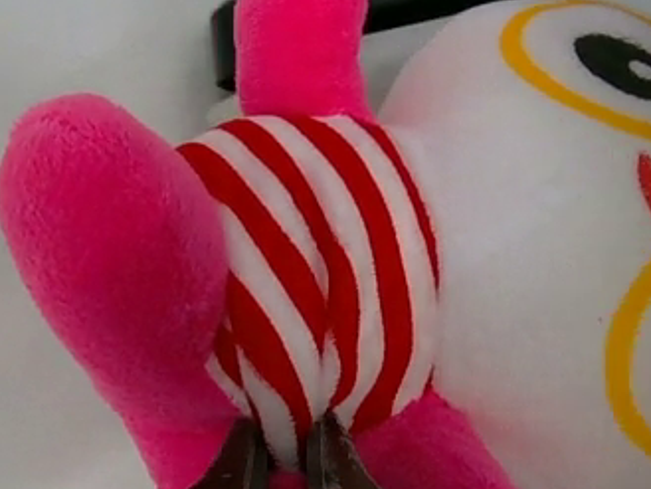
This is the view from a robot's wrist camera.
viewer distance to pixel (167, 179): 11.3 cm
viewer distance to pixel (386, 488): 12.6 cm
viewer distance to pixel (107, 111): 11.2 cm
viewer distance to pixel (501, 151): 14.1 cm
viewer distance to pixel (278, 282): 12.3 cm
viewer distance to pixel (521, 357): 13.8 cm
